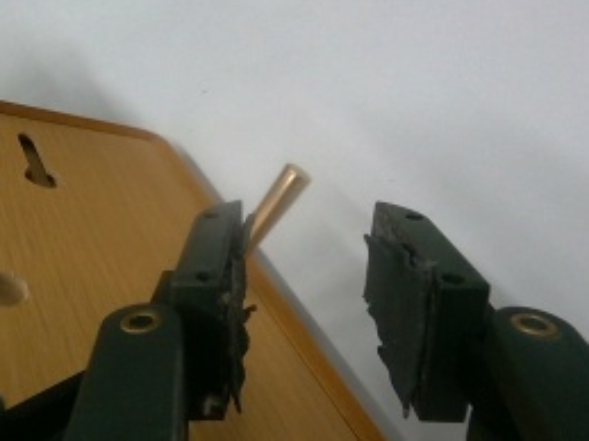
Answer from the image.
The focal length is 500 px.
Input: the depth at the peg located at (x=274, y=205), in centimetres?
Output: 17.7 centimetres.
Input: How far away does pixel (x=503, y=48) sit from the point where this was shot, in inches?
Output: 7.8 inches.
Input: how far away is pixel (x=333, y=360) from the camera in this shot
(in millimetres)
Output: 150 millimetres.
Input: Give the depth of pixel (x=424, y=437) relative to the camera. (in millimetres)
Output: 134 millimetres.
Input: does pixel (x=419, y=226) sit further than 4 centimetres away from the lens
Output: Yes.
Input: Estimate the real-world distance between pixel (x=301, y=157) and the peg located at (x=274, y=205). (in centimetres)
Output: 2.6 centimetres.
